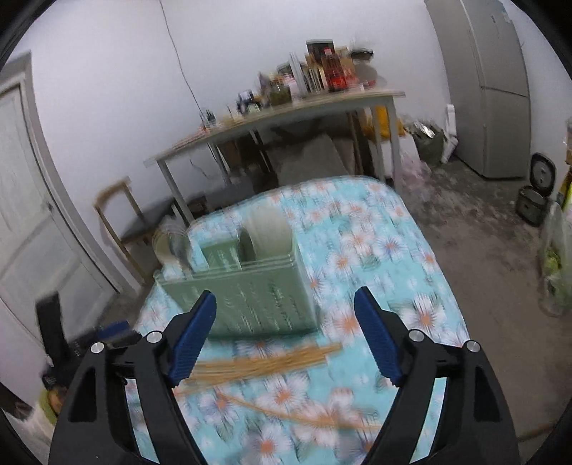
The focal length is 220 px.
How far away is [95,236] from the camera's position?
3.347ft

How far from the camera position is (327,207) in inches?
19.75

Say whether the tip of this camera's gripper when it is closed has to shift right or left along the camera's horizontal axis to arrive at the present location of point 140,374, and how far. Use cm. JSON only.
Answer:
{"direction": "left", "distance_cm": 5.0}

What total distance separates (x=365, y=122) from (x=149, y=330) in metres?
1.902

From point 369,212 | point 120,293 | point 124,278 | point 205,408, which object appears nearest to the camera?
point 205,408

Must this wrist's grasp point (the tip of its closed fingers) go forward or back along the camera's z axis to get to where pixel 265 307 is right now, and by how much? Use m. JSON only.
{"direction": "forward", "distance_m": 0.119}

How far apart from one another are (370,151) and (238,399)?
1.641 metres

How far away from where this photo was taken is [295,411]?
0.193m

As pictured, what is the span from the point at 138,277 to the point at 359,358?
1.590 metres

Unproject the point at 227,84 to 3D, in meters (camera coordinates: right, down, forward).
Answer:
(-0.557, -1.505, 1.750)

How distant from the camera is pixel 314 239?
0.424 m

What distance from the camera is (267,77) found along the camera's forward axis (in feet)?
4.552

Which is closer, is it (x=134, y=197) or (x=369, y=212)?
(x=369, y=212)

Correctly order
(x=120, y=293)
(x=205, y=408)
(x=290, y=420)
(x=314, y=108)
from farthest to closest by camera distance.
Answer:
(x=120, y=293), (x=314, y=108), (x=205, y=408), (x=290, y=420)

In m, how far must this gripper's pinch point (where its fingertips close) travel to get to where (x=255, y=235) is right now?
0.119

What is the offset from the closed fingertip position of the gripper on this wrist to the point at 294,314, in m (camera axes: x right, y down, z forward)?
(0.013, 0.058, 0.126)

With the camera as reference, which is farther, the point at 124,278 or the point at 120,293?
the point at 120,293

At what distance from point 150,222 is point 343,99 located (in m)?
1.135

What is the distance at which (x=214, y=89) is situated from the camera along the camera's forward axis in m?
1.796

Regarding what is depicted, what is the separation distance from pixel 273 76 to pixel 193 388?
1830 millimetres

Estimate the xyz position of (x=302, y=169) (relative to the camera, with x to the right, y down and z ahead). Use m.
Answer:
(0.116, -0.400, 1.258)

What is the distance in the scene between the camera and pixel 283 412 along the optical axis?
19.6 centimetres

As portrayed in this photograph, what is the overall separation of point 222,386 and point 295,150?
4.505 feet

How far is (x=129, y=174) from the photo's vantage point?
1.271m

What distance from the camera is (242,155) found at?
1644 mm

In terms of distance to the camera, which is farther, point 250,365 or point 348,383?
point 250,365

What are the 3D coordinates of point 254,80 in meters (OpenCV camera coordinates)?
(-0.270, -1.471, 1.687)
